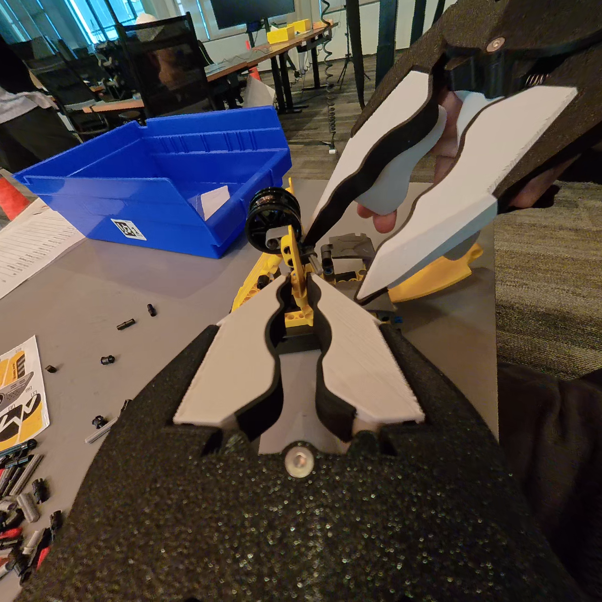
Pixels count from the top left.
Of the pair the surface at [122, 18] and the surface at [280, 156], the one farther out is the surface at [122, 18].
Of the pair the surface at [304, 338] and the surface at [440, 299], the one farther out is the surface at [440, 299].
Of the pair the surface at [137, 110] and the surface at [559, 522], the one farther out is the surface at [137, 110].
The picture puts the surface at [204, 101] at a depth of 1.736 meters.
